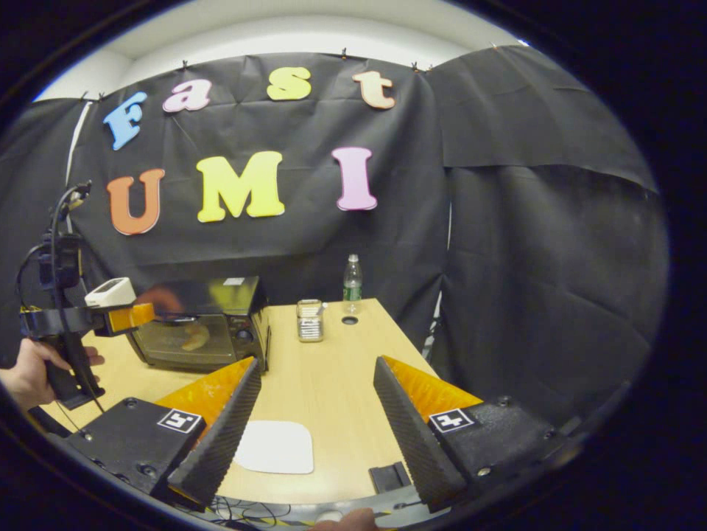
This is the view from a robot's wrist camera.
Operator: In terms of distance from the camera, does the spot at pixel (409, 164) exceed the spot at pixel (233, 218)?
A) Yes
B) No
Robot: A)
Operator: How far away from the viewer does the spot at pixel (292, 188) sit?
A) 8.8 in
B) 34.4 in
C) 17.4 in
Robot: B)
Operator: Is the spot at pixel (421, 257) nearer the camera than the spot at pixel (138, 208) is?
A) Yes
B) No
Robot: B)
